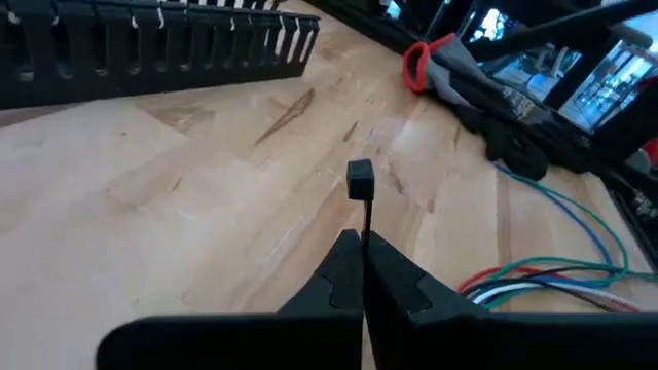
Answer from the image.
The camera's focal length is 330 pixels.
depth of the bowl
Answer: I don't see a bowl.
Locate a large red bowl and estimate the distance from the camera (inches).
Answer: There isn't a large red bowl in this view.
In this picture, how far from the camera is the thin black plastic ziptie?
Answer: Approx. 3.7 inches
